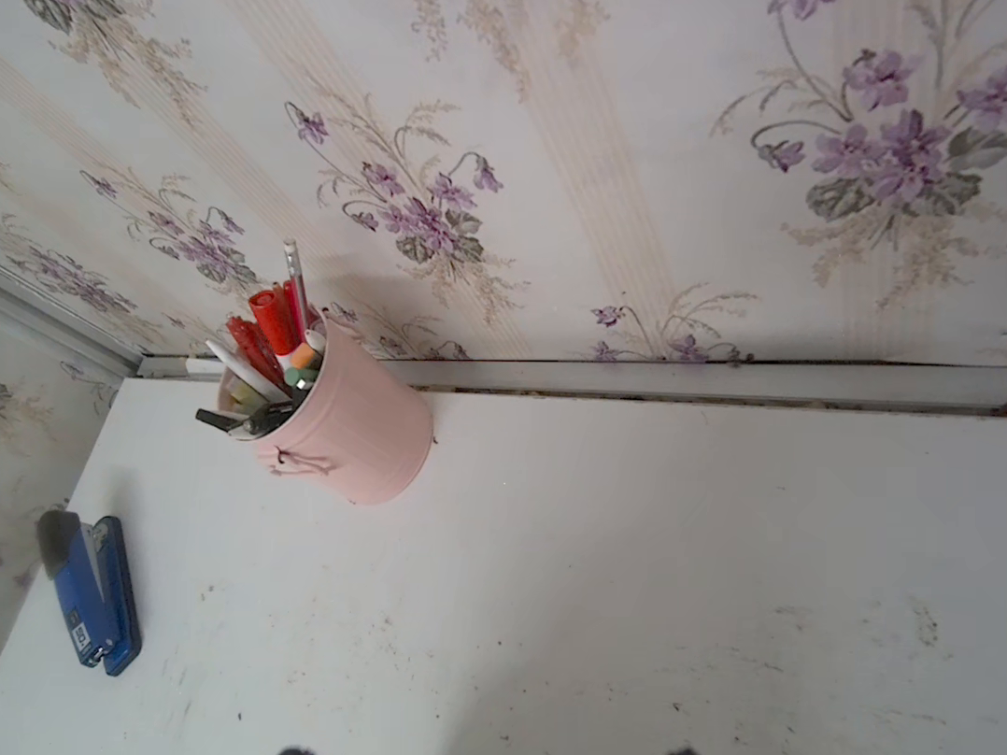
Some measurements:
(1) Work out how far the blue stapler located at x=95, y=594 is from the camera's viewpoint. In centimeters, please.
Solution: 53.1 centimeters
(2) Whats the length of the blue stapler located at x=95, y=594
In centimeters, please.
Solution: 13.9 centimeters
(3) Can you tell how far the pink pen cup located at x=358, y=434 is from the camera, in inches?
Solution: 15.8 inches
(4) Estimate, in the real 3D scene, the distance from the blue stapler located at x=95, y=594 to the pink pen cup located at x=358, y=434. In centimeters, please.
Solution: 30.6 centimeters
